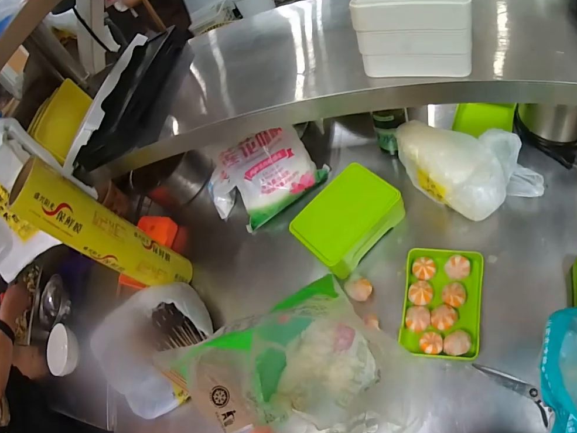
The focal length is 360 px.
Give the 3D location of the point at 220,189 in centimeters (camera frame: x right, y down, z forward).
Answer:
(-14.5, -5.8, 75.0)

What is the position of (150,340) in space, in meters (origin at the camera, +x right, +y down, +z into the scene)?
(-0.273, 0.208, 0.616)

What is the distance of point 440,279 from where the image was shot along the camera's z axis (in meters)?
0.52

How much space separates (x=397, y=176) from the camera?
70.3 cm

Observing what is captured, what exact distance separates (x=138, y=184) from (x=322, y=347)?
667 millimetres

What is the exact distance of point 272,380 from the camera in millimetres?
519

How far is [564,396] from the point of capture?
230 millimetres

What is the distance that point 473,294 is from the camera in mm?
482

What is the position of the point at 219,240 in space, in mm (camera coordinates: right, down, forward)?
(-145, 45, 750)

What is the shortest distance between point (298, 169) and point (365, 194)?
0.457 feet

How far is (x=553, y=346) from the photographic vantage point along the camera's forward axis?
11.10 inches

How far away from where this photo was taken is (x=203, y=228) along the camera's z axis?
779 millimetres

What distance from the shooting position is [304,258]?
2.143ft

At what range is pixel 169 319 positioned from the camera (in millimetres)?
627
